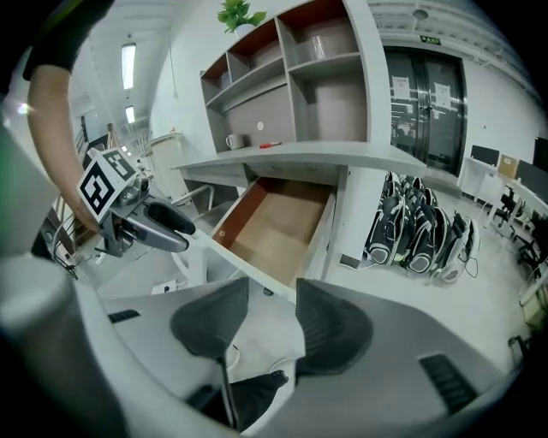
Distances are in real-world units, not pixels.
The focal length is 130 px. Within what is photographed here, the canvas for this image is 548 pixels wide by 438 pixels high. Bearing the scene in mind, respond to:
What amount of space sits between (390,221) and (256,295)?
862 mm

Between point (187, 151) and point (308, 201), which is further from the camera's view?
point (187, 151)

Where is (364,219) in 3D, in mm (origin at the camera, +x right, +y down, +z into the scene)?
(430, 15, 537)

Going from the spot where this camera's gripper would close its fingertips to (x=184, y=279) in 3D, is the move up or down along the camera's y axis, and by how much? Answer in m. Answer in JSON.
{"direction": "down", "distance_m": 0.414}

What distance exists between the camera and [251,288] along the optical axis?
702 mm

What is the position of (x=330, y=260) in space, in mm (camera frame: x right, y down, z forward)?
(120, 93, 251)

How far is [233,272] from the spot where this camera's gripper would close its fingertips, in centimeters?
42.4

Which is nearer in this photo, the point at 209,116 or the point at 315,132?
the point at 315,132

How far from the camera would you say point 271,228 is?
0.865 ft

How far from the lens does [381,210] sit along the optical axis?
61.6 cm

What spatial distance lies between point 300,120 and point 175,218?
519mm

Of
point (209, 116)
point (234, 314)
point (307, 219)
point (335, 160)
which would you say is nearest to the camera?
point (234, 314)

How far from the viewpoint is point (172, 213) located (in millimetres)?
216

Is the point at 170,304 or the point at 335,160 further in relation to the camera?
the point at 335,160

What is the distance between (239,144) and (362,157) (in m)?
0.782

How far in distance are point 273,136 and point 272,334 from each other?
1.007 m

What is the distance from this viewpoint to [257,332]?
0.501 m

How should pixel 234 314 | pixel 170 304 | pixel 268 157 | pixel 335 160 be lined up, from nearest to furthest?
pixel 170 304 → pixel 234 314 → pixel 335 160 → pixel 268 157

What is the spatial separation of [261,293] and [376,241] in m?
0.738

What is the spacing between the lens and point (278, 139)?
0.623 m

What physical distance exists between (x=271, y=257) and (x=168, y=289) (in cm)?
97.7

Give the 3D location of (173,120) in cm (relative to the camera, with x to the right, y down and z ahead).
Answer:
(-145.7, -140.4, 133.4)

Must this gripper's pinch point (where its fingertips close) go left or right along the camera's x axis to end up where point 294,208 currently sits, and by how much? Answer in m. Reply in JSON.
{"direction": "right", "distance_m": 0.054}

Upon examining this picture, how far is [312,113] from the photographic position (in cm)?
44.6

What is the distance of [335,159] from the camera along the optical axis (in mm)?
118

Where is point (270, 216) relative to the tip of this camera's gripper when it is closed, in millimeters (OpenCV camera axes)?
(0, -52, 178)

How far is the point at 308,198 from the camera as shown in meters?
0.281
